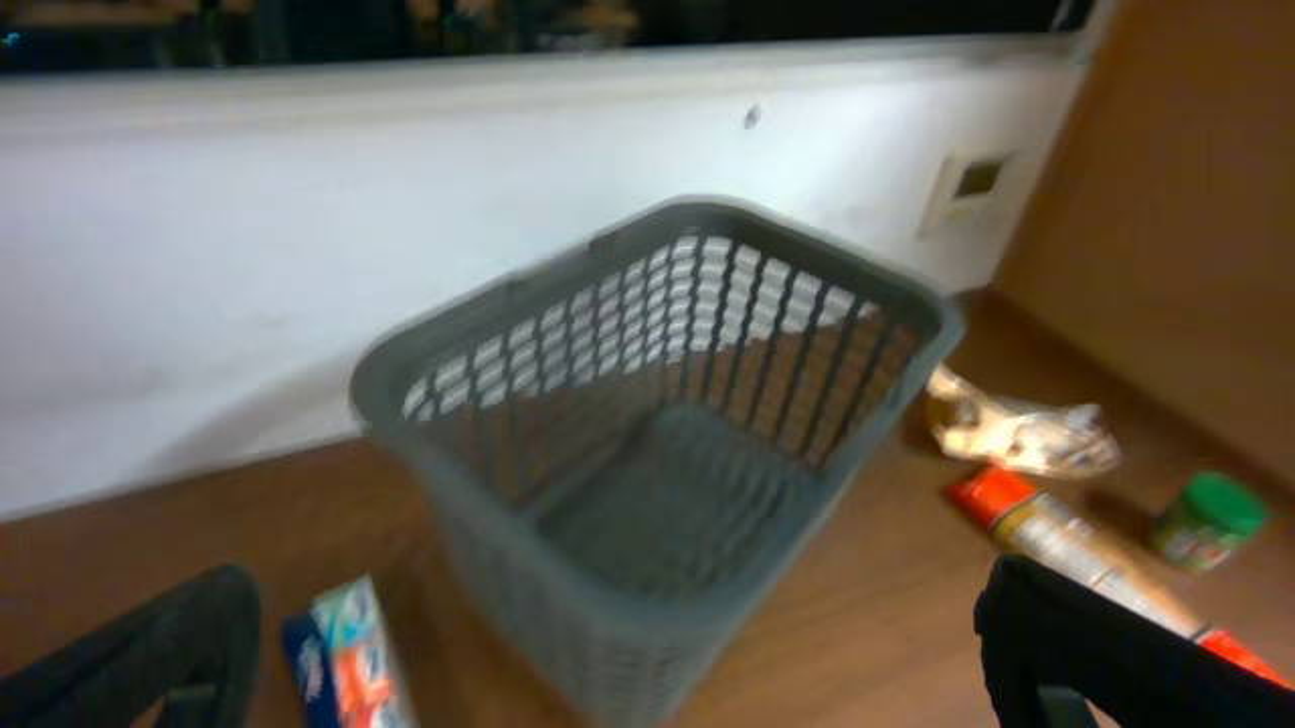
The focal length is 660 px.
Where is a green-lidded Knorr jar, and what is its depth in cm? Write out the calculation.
Location: (1217, 514)
Edges: (1175, 562), (1241, 486)
Span in pixels = sqrt((1241 - 1175)**2 + (562 - 486)**2) = 101 px
Physical span ~ 10.3 cm
Depth = focal length * physical span / span in pixels = 660 * 10.3 / 101 = 67.3 cm
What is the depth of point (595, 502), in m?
0.670
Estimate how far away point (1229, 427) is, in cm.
86.6
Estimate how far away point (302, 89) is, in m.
0.526
